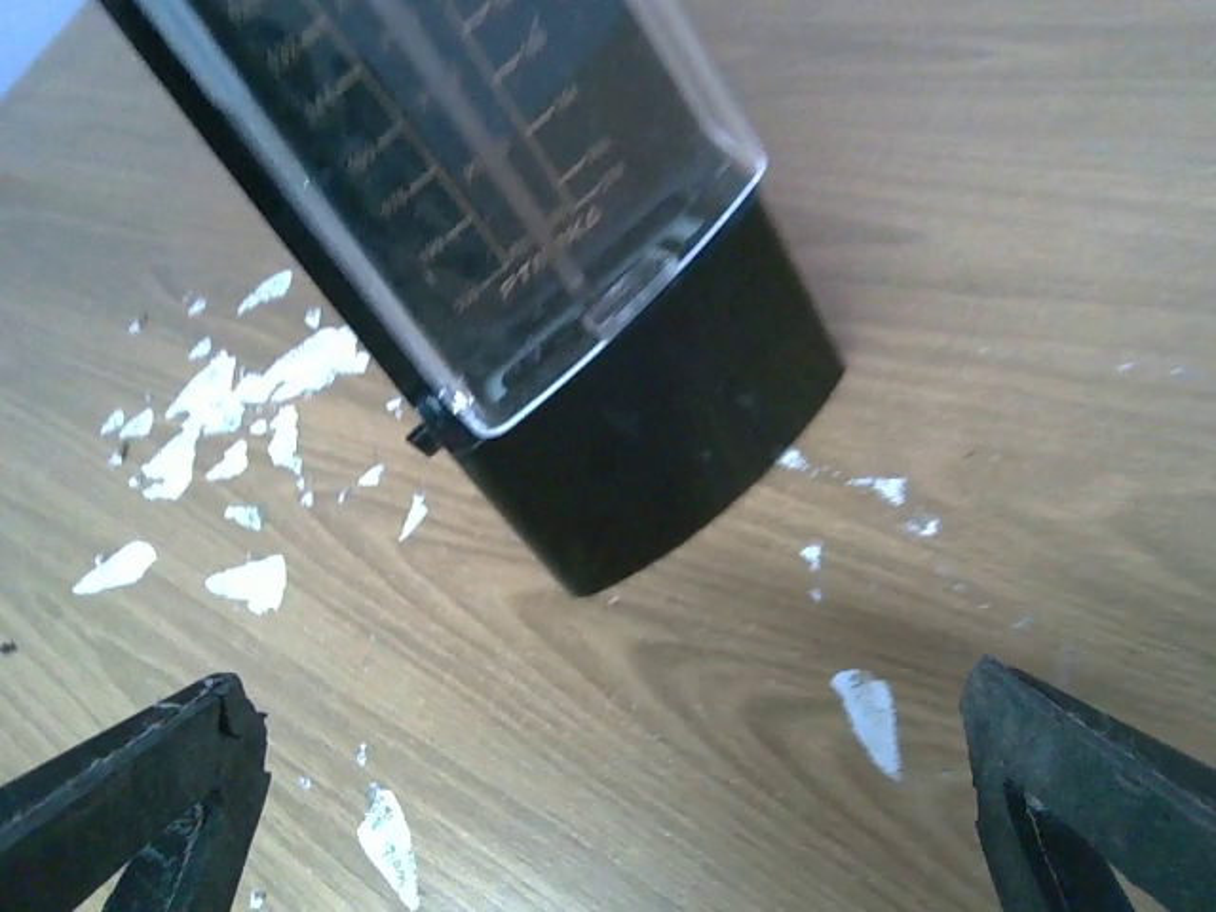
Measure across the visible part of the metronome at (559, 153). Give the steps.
Physical size: about 8.2 cm
Edge pixels: (338, 310), (704, 51)
Size in pixels = sqrt((704 - 338)^2 + (310 - 51)^2) = 448 px
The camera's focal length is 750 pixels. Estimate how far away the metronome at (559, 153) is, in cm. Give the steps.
Depth = focal length * physical size / size in pixels = 750 * 8.2 / 448 = 13.7 cm
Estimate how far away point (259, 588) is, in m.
0.23
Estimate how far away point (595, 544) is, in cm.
17.3
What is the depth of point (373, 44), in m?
0.11
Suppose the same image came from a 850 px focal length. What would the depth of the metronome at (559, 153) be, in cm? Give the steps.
Depth = focal length * physical size / size in pixels = 850 * 8.2 / 448 = 15.6 cm
